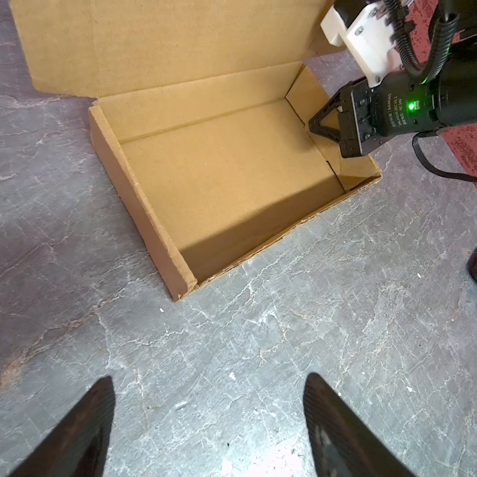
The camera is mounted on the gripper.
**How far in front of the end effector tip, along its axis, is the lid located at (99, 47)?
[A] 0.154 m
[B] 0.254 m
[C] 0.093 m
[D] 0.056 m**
[A] 0.154 m

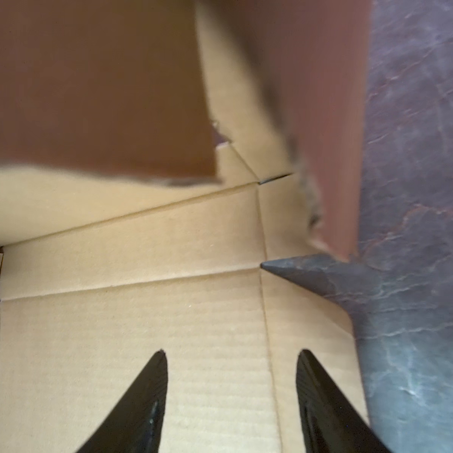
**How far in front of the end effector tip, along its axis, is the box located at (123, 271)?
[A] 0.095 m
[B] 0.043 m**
[A] 0.095 m

